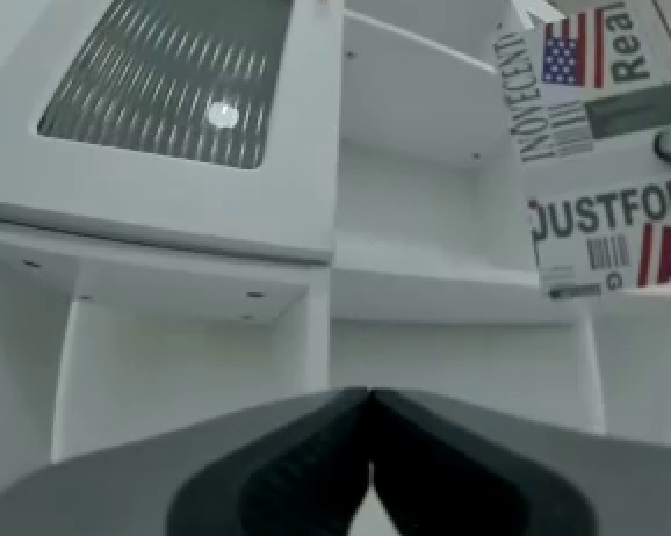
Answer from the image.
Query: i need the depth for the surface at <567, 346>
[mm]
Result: 662 millimeters from the camera.
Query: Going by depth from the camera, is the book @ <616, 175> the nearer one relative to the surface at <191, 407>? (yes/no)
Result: Yes.
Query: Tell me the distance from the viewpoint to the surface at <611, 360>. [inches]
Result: Approximately 25.0 inches.
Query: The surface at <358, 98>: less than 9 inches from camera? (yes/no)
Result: No.
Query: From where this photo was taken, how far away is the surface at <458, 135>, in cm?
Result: It's roughly 57.8 centimeters from the lens.
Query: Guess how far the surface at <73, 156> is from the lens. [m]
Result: It's 0.210 meters away.
